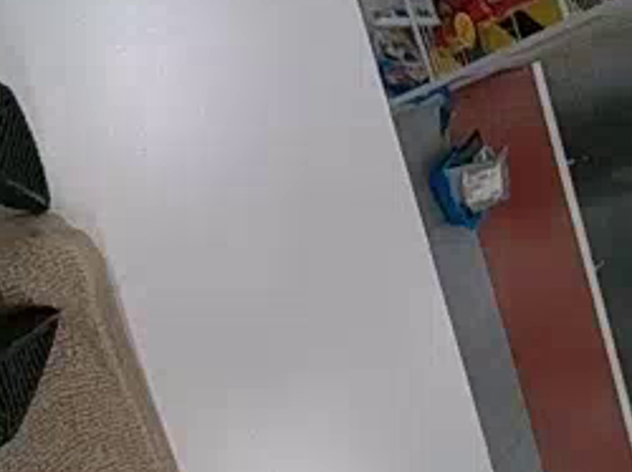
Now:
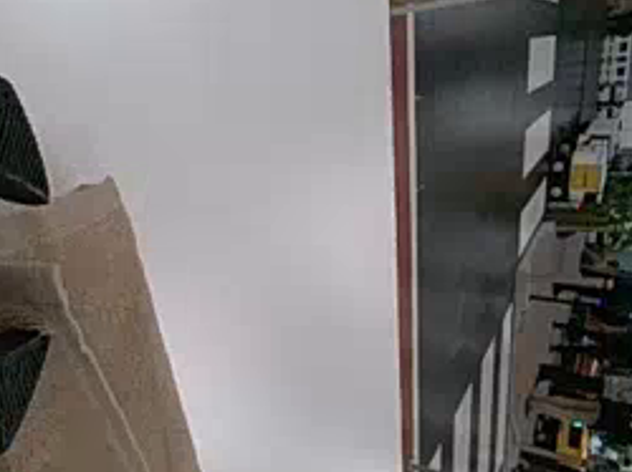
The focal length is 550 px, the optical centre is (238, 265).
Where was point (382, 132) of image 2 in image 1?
[387, 188]
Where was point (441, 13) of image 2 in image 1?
[582, 66]
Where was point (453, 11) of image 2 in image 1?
[598, 61]
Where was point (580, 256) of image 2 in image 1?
out of view
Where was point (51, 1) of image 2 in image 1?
out of view
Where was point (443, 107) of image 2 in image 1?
[610, 167]
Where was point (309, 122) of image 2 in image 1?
[150, 185]
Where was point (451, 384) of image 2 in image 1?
out of view
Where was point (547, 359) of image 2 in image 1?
out of view
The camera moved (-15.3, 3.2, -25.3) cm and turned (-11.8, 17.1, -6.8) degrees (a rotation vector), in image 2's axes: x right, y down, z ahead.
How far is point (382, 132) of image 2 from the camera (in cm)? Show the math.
Same point in image 1: (387, 188)
Lens distortion: small
Without the rotation = (387, 188) rotated by (11.8, -17.1, 6.8) degrees = (237, 81)
Disparity in x = 237 - 382 = -145 px
Pixels from centre = 237 - 238 = -1 px
Depth = (focal length * move right - pixels from centre * move ahead) / disparity = (550 * (-15.3) - (-1) * (-25.3)) / (-145) = (-8415 - 25.3) / (-145) = -8440.3 / (-145) = 58.2 cm
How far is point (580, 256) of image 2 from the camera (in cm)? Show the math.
Same point in image 1: out of view, so can't triangulate
Depth ~ 838.6 cm
